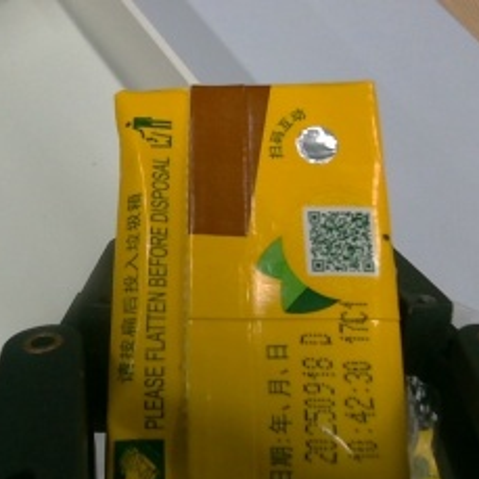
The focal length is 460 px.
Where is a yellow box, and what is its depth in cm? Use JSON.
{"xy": [258, 379], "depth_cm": 7.2}
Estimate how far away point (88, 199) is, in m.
0.301
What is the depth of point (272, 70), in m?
0.315
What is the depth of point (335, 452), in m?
0.069
